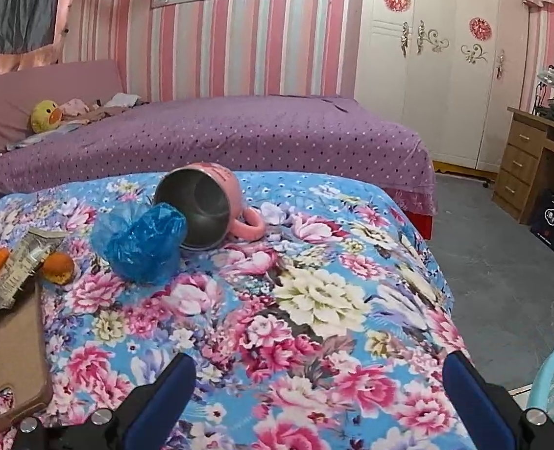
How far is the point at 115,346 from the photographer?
0.173 m

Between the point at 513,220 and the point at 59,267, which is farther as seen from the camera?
the point at 513,220

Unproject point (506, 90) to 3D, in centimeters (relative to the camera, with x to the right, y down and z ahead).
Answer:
(193.3, -129.5, 190.3)

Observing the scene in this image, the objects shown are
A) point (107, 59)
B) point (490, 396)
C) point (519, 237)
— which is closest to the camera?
point (490, 396)

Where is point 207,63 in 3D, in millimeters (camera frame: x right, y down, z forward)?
(-699, -1556, 2564)

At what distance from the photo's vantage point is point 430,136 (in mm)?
2196

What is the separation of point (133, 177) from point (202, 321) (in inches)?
12.15

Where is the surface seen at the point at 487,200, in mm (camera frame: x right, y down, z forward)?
(1539, -237, 1849)

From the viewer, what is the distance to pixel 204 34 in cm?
242.1

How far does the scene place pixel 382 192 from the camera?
1.330 ft

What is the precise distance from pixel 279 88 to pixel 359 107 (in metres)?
1.427

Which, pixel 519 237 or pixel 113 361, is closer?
pixel 113 361

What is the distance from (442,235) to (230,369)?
1445 mm

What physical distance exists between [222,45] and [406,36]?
162.8 cm

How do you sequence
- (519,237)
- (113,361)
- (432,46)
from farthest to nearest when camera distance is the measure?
(432,46), (519,237), (113,361)

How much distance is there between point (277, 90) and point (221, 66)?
589 millimetres

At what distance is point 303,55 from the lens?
2.514 m

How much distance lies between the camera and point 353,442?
0.115 m

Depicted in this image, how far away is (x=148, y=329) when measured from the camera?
18.8 cm

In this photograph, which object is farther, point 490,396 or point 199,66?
point 199,66

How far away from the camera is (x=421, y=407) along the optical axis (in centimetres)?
12.8

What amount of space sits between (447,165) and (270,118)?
1931mm

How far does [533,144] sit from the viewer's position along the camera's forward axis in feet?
4.499
